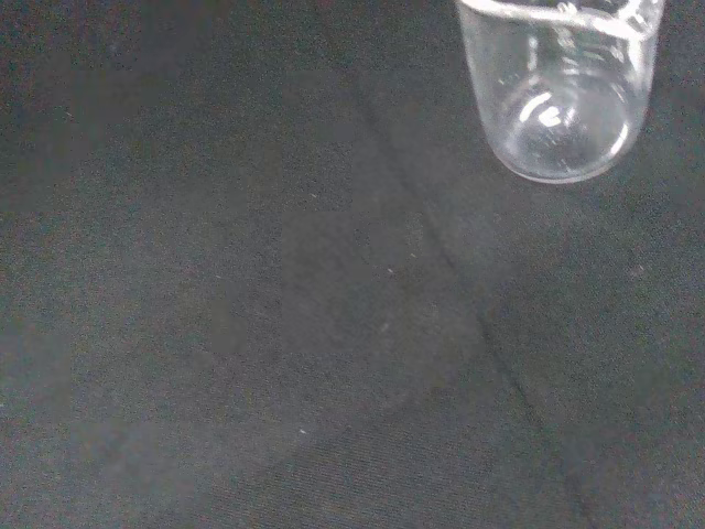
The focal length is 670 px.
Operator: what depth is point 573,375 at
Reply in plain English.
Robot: The range from the camera to point 573,375 is 0.192 meters.
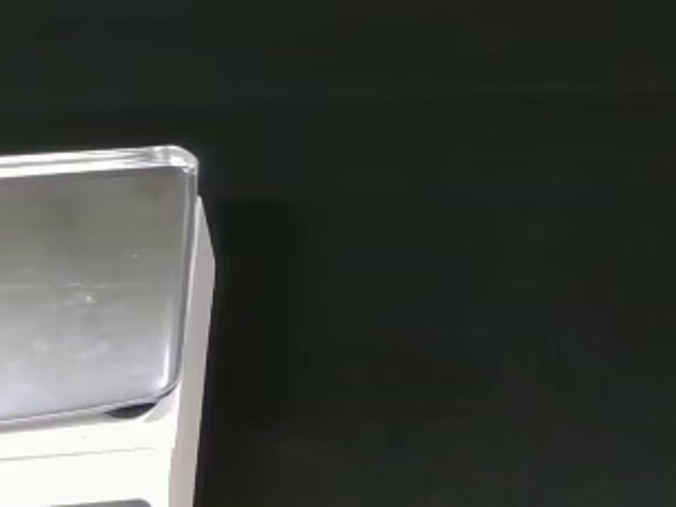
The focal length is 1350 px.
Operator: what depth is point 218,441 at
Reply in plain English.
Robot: The range from the camera to point 218,441 is 0.627 meters.
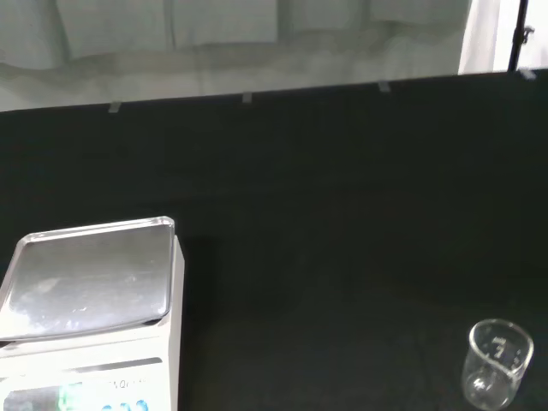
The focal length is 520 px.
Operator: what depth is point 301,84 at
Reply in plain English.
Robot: The range from the camera to point 301,84 is 1.309 meters.
